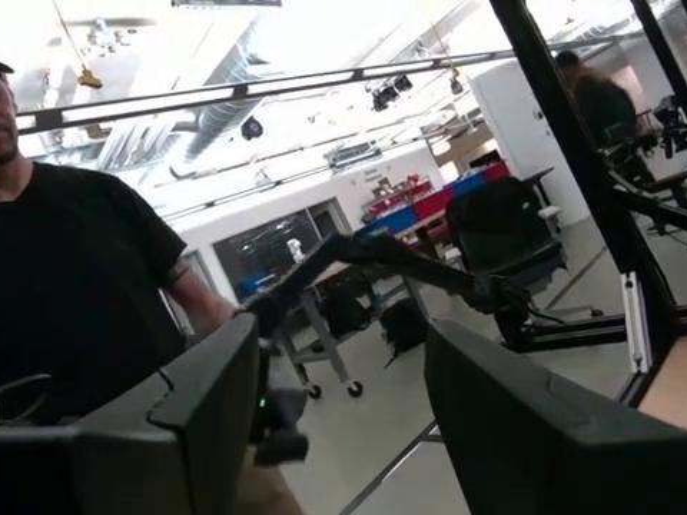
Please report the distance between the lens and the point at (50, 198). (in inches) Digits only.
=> 29.6
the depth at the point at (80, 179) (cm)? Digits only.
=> 81.7
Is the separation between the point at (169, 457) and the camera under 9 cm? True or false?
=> True.
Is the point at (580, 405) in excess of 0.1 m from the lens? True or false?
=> False.
